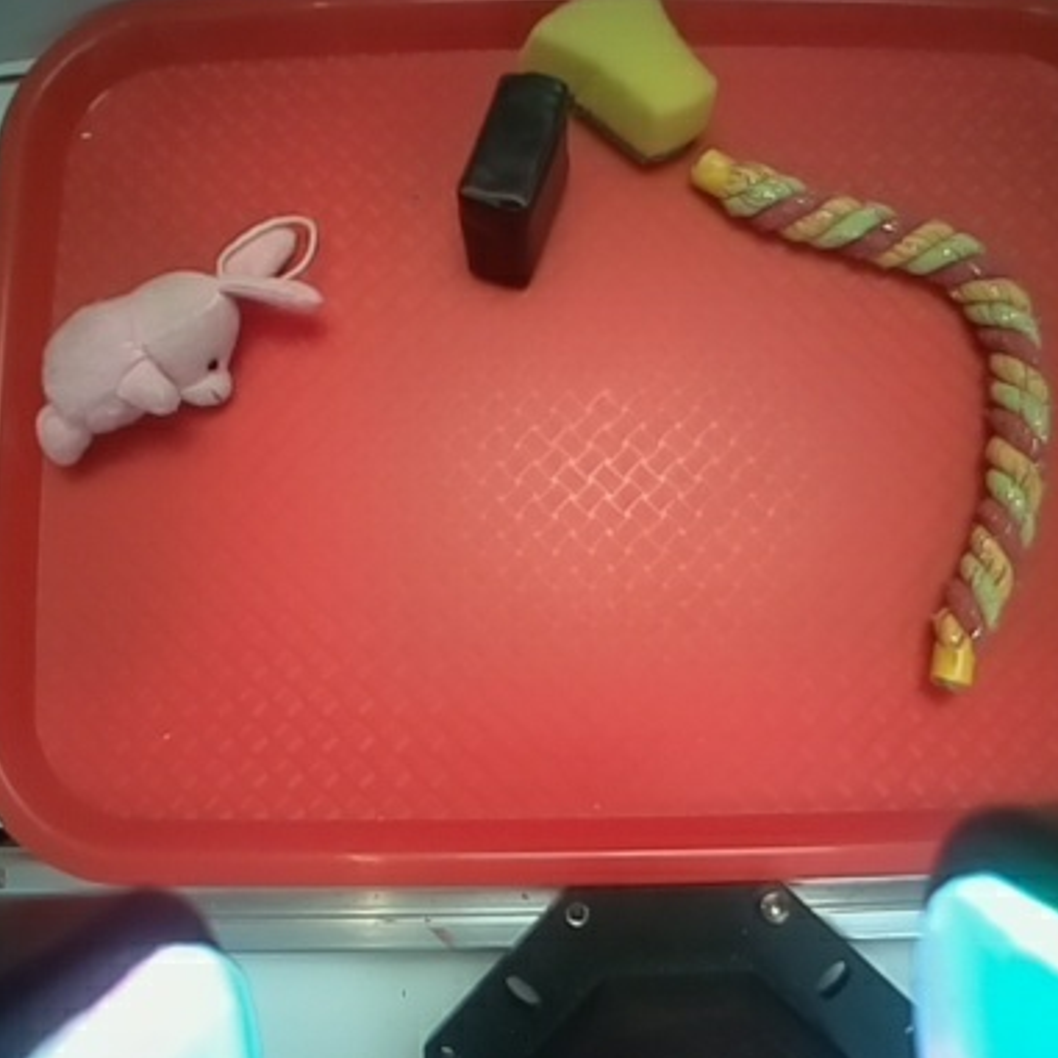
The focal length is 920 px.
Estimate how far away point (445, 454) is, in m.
0.293
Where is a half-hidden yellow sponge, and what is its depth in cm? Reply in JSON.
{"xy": [623, 68], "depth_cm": 27.7}
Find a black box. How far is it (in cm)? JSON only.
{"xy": [517, 181], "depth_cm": 25.9}
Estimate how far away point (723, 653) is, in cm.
28.9
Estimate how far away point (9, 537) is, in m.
0.281
